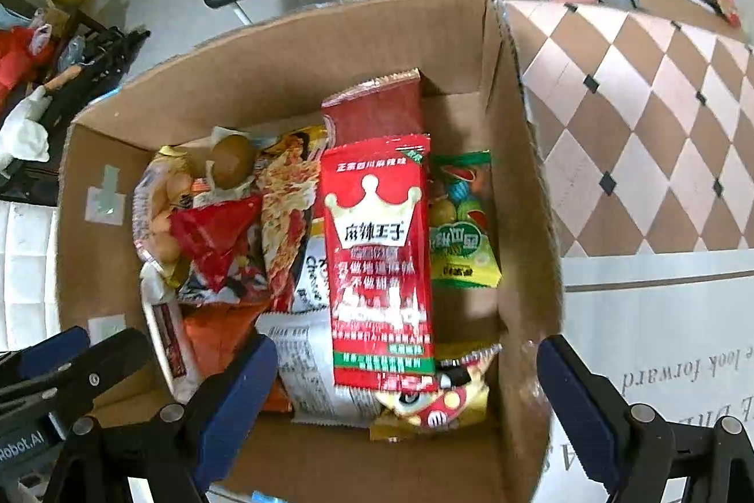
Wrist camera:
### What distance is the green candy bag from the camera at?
Approx. 0.200 metres

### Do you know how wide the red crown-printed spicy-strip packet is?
Approx. 0.053 metres

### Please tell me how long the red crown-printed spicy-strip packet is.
Approx. 0.134 metres

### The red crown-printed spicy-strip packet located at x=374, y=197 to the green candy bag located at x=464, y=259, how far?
Approx. 0.064 metres

